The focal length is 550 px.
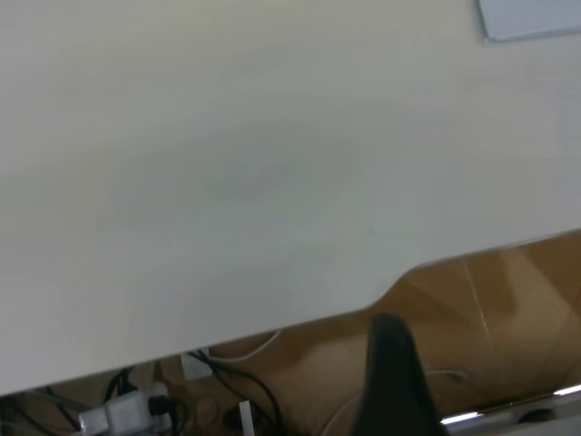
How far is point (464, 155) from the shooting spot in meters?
0.490

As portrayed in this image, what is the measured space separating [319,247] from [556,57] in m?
0.279

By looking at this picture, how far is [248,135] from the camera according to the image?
496 mm

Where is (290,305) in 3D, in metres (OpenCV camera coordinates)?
(-0.005, 0.067, 0.458)

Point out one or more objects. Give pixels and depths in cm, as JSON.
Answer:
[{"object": "power strip", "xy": [128, 416], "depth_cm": 112.2}]

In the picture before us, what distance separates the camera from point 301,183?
1.590 feet

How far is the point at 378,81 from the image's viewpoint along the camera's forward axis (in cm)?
50.8

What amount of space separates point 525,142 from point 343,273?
199mm

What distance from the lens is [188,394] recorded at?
4.072 ft

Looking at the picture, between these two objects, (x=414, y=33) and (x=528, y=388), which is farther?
(x=528, y=388)

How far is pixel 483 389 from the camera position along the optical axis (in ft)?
4.213

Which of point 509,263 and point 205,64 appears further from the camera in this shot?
point 509,263

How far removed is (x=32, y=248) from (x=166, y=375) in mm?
843

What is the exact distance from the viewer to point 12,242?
1.550 ft

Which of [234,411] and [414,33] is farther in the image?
[234,411]

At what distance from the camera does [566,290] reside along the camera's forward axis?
52.87 inches

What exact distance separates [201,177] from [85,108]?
124 millimetres

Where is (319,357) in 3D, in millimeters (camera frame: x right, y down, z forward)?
(51, 303, 1268)
